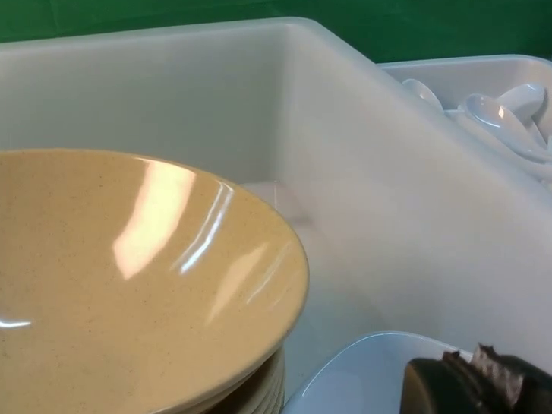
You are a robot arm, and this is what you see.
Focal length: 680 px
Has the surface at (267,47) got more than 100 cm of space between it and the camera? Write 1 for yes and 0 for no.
0
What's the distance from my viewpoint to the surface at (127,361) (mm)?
352 mm
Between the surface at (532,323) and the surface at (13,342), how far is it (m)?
0.270 m
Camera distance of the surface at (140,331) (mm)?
361 mm
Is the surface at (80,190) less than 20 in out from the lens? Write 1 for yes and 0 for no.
1
